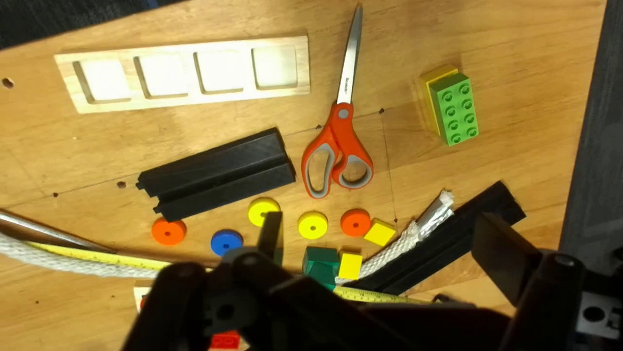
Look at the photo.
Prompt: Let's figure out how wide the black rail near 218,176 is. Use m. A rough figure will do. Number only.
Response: 0.06

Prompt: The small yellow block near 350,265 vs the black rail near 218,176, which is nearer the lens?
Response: black rail

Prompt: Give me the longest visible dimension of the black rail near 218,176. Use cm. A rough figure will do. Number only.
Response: 15

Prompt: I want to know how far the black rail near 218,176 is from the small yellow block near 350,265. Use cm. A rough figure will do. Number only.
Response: 20

